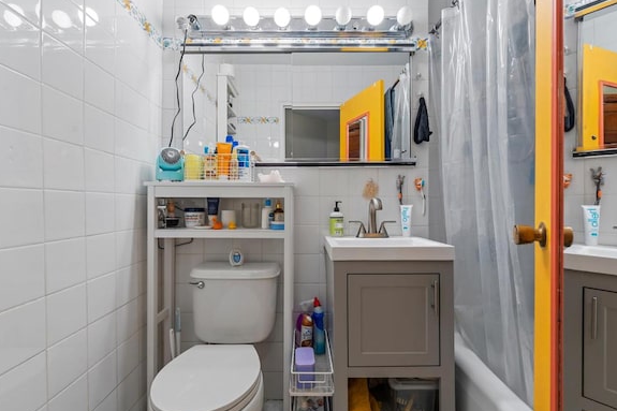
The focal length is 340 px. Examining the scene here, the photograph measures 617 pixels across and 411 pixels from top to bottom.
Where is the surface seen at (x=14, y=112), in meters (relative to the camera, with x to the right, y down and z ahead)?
(-0.76, -0.24, 0.85)

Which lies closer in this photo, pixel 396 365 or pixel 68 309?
pixel 68 309

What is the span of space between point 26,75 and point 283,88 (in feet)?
3.69

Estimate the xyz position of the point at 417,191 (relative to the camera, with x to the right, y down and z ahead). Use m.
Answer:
(0.57, -0.07, 1.78)

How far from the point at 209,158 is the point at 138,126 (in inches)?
13.3

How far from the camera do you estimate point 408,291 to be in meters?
1.24

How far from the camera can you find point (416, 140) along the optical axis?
1.77 metres

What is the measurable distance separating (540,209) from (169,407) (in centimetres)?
117

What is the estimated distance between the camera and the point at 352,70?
1.77 metres

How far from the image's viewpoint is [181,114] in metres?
1.77

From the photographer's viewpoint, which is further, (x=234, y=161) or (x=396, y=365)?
(x=234, y=161)

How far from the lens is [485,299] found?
4.12 ft

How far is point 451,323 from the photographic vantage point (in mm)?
1230

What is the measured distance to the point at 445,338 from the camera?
1.23m

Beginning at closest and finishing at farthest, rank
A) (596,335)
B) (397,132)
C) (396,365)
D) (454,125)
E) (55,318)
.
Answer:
(596,335), (55,318), (396,365), (454,125), (397,132)

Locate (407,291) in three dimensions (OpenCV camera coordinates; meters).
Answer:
(0.36, 0.32, 1.24)

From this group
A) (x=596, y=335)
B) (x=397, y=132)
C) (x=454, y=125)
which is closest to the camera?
(x=596, y=335)

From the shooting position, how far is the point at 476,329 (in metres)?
1.37

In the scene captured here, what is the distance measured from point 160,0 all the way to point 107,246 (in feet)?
4.30

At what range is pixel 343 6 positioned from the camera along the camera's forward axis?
5.52ft

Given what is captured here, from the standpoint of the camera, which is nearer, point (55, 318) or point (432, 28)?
point (55, 318)

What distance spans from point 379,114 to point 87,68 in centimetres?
128

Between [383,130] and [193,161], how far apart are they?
97cm
